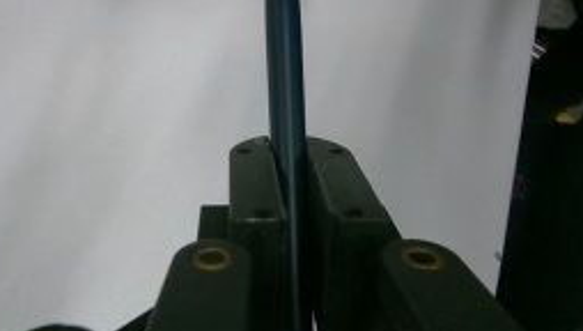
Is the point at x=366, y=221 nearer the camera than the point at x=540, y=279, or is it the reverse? The point at x=366, y=221
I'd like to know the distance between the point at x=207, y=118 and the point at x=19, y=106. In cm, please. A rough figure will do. 7 cm
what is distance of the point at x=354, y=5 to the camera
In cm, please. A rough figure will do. 24 cm
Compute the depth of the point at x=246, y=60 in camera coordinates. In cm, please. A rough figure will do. 21 cm
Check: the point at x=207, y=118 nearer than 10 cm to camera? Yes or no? No
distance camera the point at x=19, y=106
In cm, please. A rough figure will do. 17 cm
